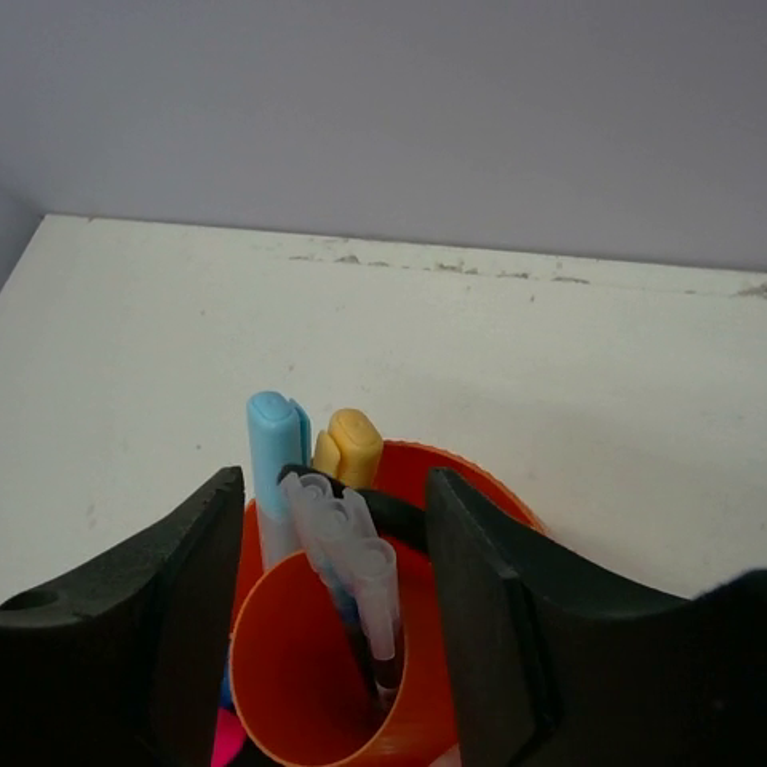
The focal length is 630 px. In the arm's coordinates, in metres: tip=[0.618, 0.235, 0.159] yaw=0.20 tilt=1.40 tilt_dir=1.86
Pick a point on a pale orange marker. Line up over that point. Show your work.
Pale orange marker: pixel (349, 448)
Spot straight below the gripper: (364, 507)
Gap right in the picture ≈ -0.009 m
Gap up in the picture ≈ 0.023 m
Picture right, in the arm's axes = (cos(yaw), sin(yaw)) = (cos(0.20), sin(0.20)) = (0.980, 0.199)
Picture up, in the arm's axes = (-sin(yaw), cos(yaw)) = (-0.199, 0.980)
Move = gap right × picture right + gap up × picture up = -0.009 × (0.980, 0.199) + 0.023 × (-0.199, 0.980) = (-0.013, 0.021) m
Goal = tip + move = (0.618, 0.235) + (-0.013, 0.021) = (0.605, 0.256) m
Length of the move = √((-0.013)² + 0.021²) = 0.025 m
Lined up before moving (within 0.02 m)? 0.025 ≥ 0.02, so no
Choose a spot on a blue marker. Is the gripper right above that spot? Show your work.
Blue marker: pixel (277, 422)
Spot straight below the gripper: (364, 507)
Gap right in the picture ≈ -0.025 m
Gap up in the picture ≈ 0.029 m
Picture right, in the arm's axes = (cos(yaw), sin(yaw)) = (cos(0.20), sin(0.20)) = (0.980, 0.199)
Picture up, in the arm's axes = (-sin(yaw), cos(yaw)) = (-0.199, 0.980)
Move = gap right × picture right + gap up × picture up = -0.025 × (0.980, 0.199) + 0.029 × (-0.199, 0.980) = (-0.030, 0.023) m
Goal = tip + move = (0.618, 0.235) + (-0.030, 0.023) = (0.588, 0.258) m
Length of the move = √((-0.030)² + 0.023²) = 0.038 m
Lined up (within 0.02 m)? 0.038 ≥ 0.02, so no
